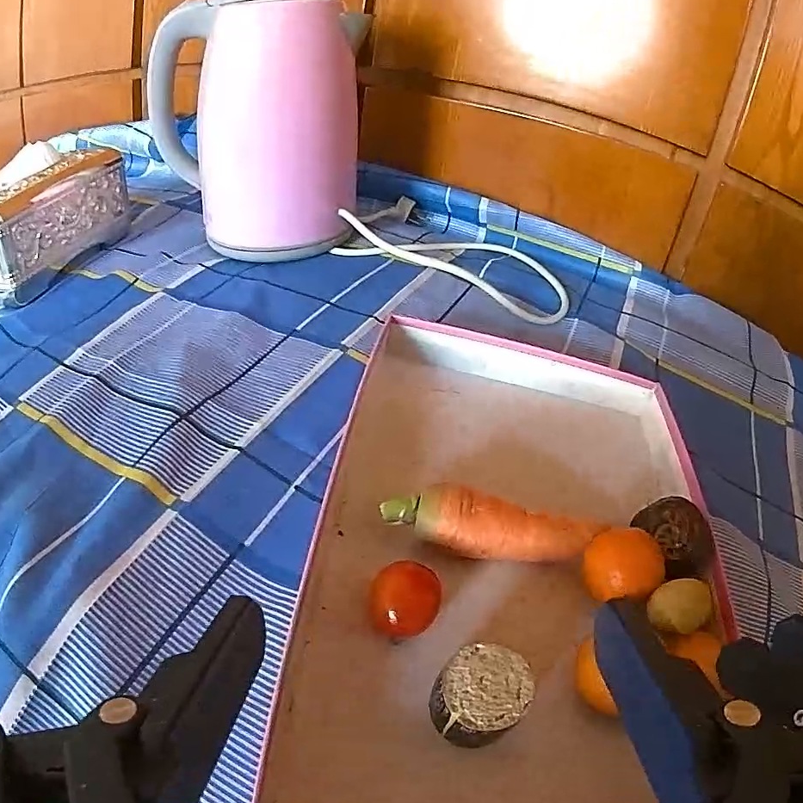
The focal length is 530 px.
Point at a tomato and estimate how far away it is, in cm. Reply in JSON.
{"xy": [405, 591], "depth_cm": 19.9}
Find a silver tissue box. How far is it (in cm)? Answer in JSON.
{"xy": [13, 234], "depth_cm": 31.3}
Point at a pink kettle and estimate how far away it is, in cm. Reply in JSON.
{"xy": [271, 168], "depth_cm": 37.2}
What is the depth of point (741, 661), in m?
0.137
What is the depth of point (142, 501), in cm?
23.3
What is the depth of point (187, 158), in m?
0.397
